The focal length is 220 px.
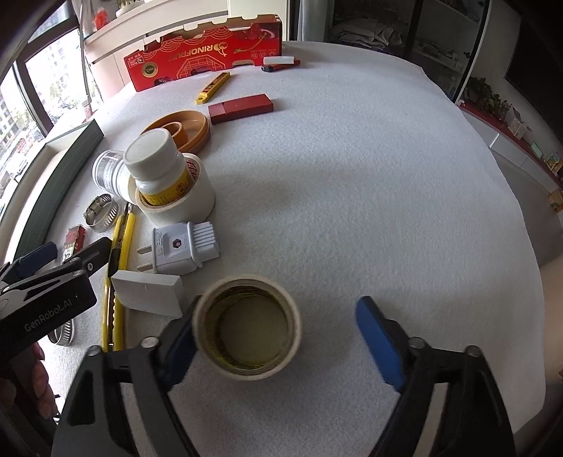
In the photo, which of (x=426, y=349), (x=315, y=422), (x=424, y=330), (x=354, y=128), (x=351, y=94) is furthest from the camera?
(x=351, y=94)

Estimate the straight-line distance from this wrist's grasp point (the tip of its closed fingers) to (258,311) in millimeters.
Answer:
21

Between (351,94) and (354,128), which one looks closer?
(354,128)

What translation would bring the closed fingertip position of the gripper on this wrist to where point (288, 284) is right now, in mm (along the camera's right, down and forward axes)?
(1, -11, -5)

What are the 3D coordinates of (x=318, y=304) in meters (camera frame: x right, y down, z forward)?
(0.019, 0.036, 0.119)

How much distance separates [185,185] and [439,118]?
356mm

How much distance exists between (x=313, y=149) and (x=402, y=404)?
0.604 feet

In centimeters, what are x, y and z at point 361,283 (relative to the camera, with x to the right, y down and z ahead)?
(4.7, 2.6, 12.4)

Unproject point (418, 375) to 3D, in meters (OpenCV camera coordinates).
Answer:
(0.045, 0.045, 0.051)

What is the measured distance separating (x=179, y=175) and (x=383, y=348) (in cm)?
13.4

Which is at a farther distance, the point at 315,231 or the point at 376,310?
the point at 315,231

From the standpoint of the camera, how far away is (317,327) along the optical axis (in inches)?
4.45

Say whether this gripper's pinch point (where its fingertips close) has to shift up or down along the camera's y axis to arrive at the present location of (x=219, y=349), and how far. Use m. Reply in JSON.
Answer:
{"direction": "down", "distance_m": 0.019}

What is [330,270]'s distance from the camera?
0.420 ft

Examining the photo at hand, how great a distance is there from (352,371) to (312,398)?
27mm

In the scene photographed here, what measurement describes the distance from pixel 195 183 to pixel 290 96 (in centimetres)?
18.4

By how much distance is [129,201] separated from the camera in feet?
0.446

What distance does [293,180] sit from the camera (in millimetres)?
159

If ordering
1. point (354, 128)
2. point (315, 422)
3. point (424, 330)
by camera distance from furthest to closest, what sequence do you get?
point (354, 128) → point (424, 330) → point (315, 422)

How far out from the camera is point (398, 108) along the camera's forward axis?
226 mm

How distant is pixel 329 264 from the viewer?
0.130 m

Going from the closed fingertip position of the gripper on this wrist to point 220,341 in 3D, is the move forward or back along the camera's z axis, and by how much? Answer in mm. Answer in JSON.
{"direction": "back", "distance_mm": 25}

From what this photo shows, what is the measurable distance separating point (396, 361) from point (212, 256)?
0.357ft

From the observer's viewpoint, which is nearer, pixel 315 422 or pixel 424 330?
pixel 315 422

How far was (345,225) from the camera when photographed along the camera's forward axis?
0.466 feet

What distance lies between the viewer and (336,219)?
0.473ft

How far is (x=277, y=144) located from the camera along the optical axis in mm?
178
